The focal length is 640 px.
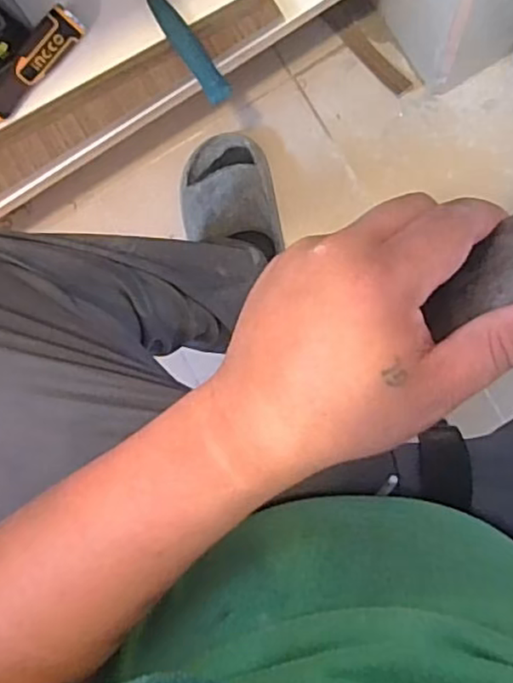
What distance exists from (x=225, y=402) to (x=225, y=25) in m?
0.51

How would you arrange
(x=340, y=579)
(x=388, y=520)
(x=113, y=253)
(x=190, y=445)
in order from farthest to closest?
(x=113, y=253) > (x=388, y=520) > (x=340, y=579) > (x=190, y=445)

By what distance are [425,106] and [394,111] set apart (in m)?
0.04

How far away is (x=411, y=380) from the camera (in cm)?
23.1

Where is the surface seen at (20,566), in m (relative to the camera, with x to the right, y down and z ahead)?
(-0.101, 0.094, 0.290)

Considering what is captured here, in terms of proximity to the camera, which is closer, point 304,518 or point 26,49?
point 304,518

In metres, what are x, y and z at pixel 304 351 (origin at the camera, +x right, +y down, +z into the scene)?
(0.018, 0.002, 0.235)

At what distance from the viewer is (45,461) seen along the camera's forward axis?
395 mm

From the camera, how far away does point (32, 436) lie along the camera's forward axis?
396mm

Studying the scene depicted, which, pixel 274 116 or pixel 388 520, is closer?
pixel 388 520

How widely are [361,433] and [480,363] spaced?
0.05 metres

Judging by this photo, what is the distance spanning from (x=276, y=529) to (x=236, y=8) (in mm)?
515

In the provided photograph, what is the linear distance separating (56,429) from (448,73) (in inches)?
22.73

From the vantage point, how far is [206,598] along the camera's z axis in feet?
1.10

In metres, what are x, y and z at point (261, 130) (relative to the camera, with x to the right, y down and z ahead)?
(0.008, -0.276, 0.804)

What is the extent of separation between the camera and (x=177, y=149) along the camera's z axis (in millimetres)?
837

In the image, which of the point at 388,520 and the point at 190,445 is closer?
the point at 190,445

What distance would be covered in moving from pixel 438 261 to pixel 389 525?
0.586 ft

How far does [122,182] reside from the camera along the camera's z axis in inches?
33.46

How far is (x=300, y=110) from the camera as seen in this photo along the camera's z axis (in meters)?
0.80

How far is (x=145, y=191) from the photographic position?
843 mm

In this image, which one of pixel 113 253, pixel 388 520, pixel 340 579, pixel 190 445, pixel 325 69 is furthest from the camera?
pixel 325 69

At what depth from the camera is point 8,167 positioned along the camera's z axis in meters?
0.69
